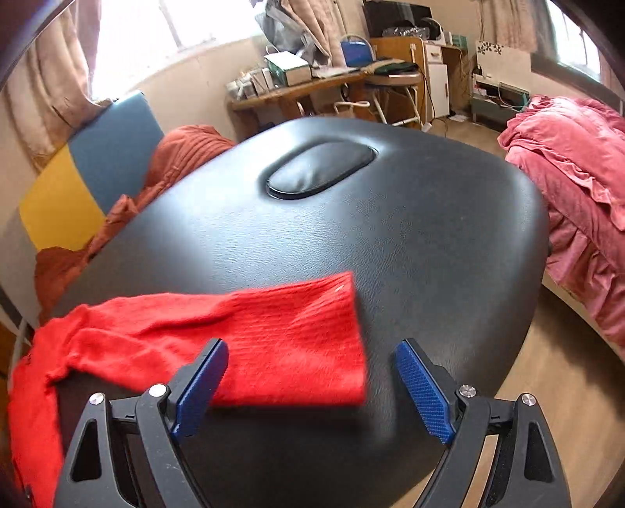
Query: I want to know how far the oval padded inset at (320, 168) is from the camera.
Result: About 29.3 cm
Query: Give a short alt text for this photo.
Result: Robot gripper over a black padded table with red knitwear
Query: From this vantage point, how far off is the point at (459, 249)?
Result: About 16.8 cm
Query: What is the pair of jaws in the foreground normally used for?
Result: Gripping and picking up objects
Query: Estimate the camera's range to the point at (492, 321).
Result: About 12.6 cm
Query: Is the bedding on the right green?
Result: No, the bedding on the right is pink.
